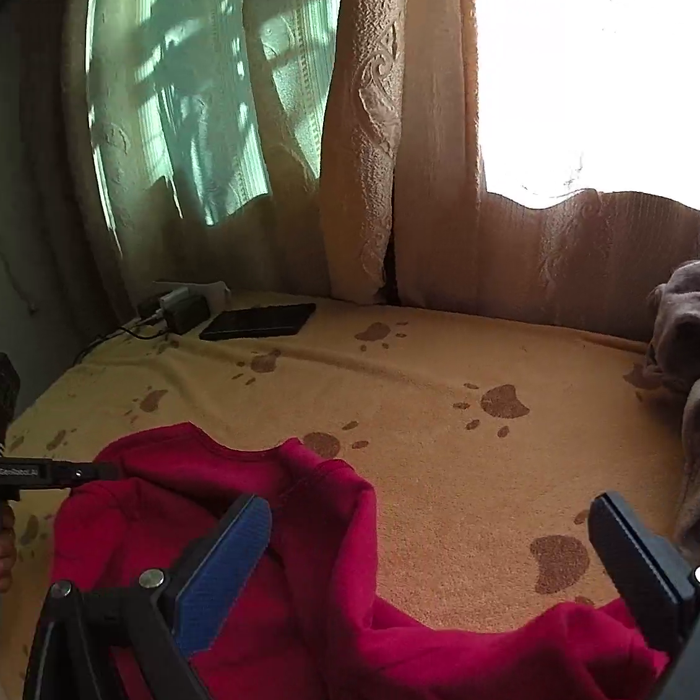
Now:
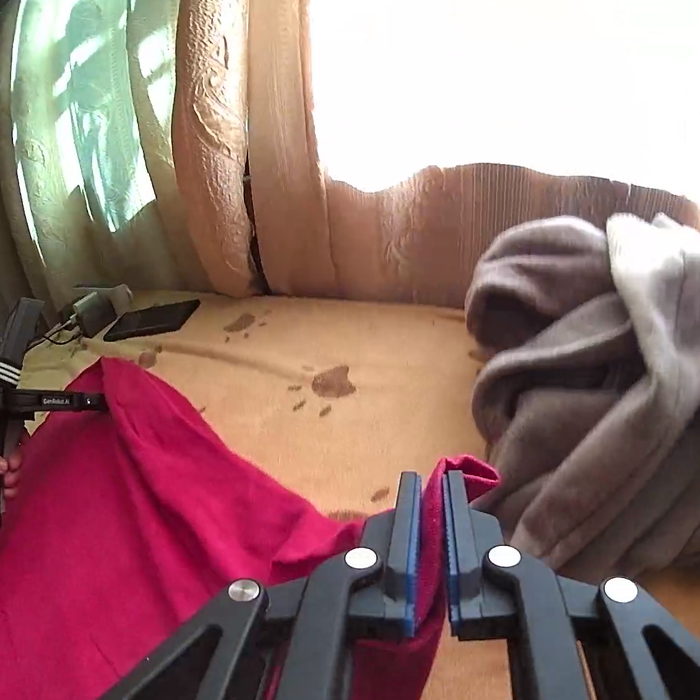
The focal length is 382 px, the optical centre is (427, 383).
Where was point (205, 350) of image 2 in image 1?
[340, 359]
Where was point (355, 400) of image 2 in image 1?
[531, 421]
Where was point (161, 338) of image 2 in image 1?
[277, 342]
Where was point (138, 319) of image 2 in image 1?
[241, 319]
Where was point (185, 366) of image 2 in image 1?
[316, 375]
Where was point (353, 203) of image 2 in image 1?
[511, 219]
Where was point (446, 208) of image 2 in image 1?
[601, 233]
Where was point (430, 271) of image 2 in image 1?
[578, 294]
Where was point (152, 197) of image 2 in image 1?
[263, 191]
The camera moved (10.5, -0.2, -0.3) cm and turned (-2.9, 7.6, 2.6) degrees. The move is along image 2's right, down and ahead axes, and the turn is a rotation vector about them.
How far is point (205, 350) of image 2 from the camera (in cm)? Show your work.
Match in image 1: (340, 359)
Lens distortion: too large to triangulate
Depth by eye: about 37.6 cm
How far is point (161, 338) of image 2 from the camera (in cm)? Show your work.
Match in image 1: (277, 342)
Lens distortion: too large to triangulate
Depth by eye: about 40.6 cm
